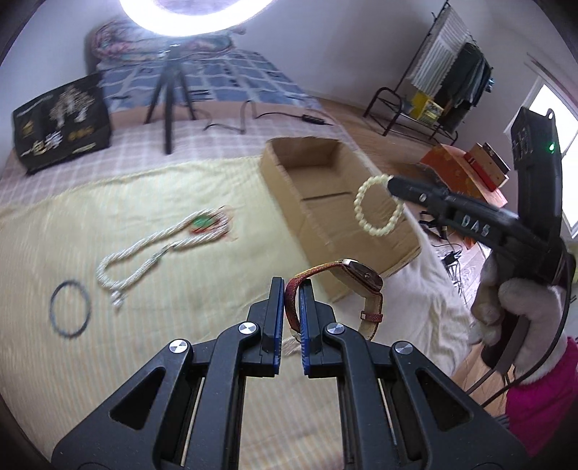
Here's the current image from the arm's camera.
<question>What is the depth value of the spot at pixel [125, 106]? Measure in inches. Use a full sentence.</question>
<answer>Along the camera's viewing axis, the spot at pixel [125, 106] is 15.9 inches out.</answer>
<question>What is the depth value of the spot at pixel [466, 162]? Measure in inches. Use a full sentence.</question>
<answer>Along the camera's viewing axis, the spot at pixel [466, 162] is 52.4 inches out.</answer>
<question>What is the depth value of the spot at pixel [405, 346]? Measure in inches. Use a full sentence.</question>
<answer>Along the camera's viewing axis, the spot at pixel [405, 346] is 2.6 inches out.</answer>
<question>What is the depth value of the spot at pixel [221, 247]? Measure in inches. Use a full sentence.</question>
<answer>Along the camera's viewing axis, the spot at pixel [221, 247] is 10.6 inches out.</answer>
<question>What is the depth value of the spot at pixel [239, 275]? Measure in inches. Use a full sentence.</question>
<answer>Along the camera's viewing axis, the spot at pixel [239, 275] is 10.1 inches out.</answer>
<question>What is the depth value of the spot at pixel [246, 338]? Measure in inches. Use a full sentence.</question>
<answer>Along the camera's viewing axis, the spot at pixel [246, 338] is 2.9 inches out.</answer>
